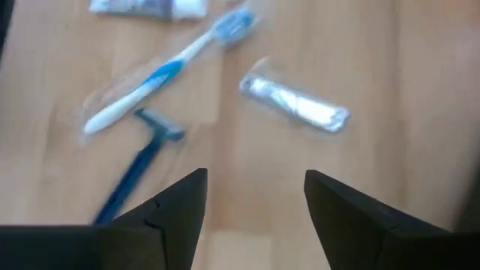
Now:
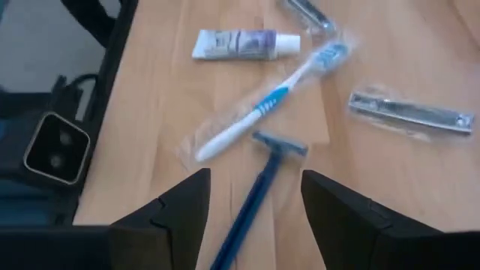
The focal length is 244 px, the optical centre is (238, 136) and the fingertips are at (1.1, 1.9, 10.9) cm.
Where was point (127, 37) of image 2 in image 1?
out of view
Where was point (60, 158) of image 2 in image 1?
out of view
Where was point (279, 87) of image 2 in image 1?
[173, 60]
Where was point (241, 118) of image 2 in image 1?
[130, 92]
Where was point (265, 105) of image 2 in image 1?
[155, 79]
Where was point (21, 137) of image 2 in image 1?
out of view
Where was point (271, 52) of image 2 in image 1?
[173, 15]
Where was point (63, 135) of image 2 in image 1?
out of view
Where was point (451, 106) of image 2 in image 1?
[336, 96]
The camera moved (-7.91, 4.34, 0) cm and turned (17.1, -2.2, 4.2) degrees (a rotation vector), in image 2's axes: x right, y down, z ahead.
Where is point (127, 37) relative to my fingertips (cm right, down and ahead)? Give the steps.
Same point in image 1: out of view, so can't triangulate
Depth by eye ≈ 26.7 cm
Right of the camera = (x − centre x) × depth ÷ focal length = (127 − 238) × 26.7 ÷ 244 = -12.1 cm
Down from the camera = (y − centre y) × depth ÷ focal length = (37 − 136) × 26.7 ÷ 244 = -10.8 cm
Offset = (right, down, depth) − fingertips = (-12.1, -10.8, 26.7) − (1.1, 1.9, 10.9) = (-13.2, -12.7, 15.8) cm
Between the fingers? no
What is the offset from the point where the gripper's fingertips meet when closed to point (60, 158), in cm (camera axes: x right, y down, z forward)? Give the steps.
Same point in image 1: out of view, so can't triangulate
Depth by eye ≈ 17.1 cm
Right of the camera = (x − centre x) × depth ÷ focal length = (60 − 238) × 17.1 ÷ 244 = -12.5 cm
Down from the camera = (y − centre y) × depth ÷ focal length = (158 − 136) × 17.1 ÷ 244 = 1.5 cm
Offset = (right, down, depth) − fingertips = (-12.5, 1.5, 17.1) − (1.1, 1.9, 10.9) = (-13.6, -0.4, 6.2) cm
Between the fingers? no
